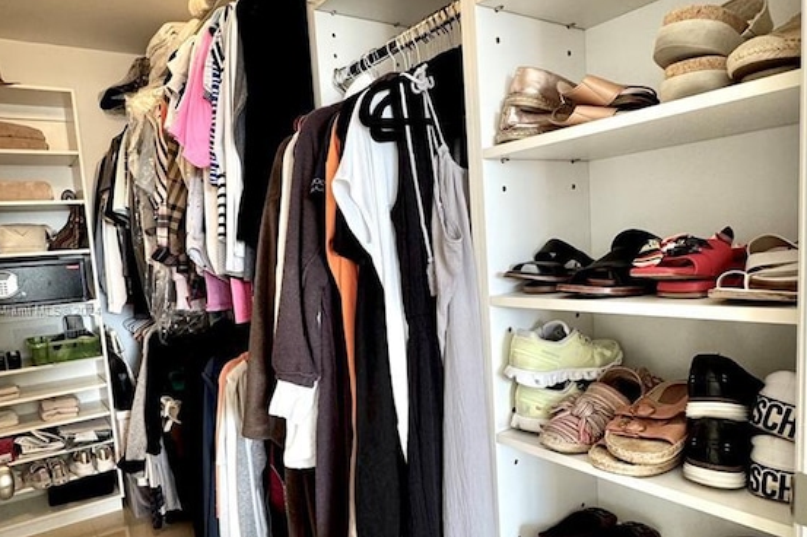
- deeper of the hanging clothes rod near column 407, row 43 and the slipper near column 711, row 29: hanging clothes rod
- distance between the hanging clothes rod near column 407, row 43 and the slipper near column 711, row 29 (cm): 57.1
